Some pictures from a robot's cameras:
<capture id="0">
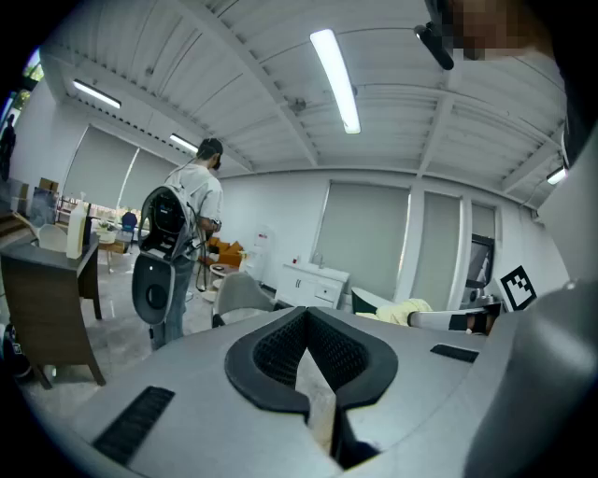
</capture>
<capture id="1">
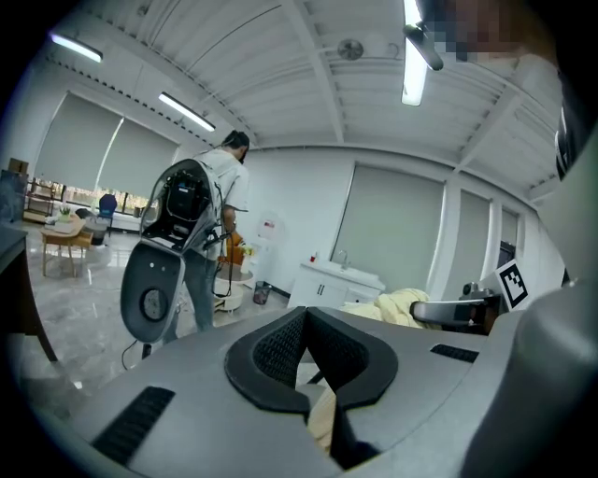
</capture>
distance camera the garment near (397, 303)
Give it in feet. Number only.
0.5

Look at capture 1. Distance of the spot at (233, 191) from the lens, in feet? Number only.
2.3

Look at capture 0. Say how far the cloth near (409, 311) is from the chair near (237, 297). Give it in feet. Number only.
3.5

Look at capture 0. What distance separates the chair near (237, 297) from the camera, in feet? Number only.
3.1

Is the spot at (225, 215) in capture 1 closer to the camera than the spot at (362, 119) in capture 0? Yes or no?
Yes.

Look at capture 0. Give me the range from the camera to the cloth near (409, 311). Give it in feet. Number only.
0.6

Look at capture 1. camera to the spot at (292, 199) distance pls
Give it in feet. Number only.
8.0

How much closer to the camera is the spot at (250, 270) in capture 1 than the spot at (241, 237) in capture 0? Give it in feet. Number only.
3.9

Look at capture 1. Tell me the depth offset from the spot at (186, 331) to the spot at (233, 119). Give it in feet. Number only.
3.7

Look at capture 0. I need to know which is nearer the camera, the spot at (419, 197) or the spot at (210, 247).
spot at (419, 197)

